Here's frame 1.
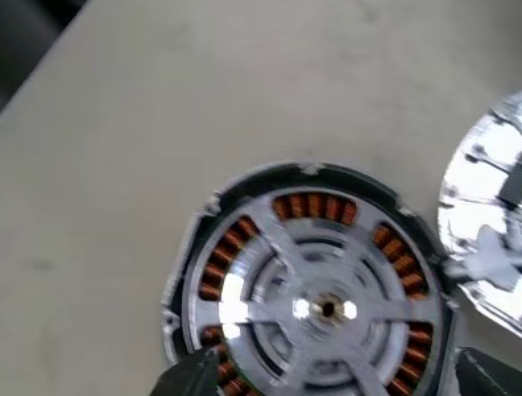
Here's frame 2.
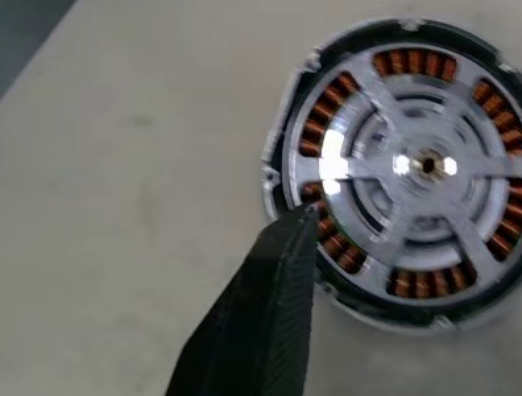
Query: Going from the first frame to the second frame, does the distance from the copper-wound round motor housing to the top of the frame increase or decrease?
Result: Decrease.
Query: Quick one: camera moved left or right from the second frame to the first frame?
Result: Right.
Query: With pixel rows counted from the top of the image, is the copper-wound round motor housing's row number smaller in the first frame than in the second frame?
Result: No.
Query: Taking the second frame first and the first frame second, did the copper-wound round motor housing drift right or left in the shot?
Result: Left.
